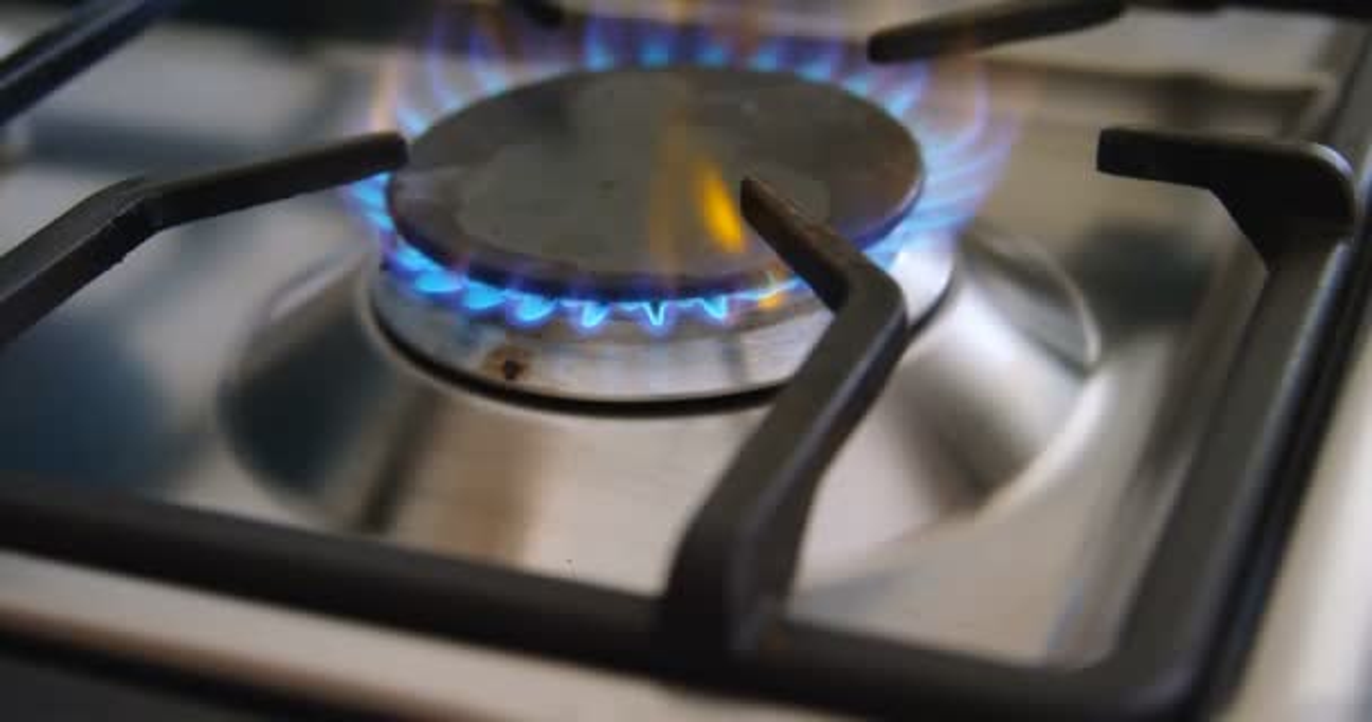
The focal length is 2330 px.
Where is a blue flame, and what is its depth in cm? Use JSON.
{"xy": [639, 43], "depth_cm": 40.2}
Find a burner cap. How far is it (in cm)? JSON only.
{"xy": [646, 181], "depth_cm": 32.5}
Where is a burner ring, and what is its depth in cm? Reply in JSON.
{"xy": [630, 348], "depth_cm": 30.2}
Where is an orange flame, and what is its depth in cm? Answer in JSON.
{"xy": [718, 208], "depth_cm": 31.7}
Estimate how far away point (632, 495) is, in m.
0.289
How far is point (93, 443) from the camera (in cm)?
31.0
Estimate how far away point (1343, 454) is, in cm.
26.7
